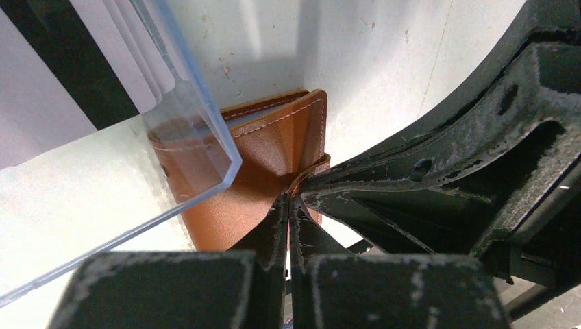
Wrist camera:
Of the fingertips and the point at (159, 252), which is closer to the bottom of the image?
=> the point at (159, 252)
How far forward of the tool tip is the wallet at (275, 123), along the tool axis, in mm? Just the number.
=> 16
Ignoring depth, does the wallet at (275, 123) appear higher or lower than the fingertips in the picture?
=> higher
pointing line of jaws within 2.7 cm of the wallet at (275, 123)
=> no
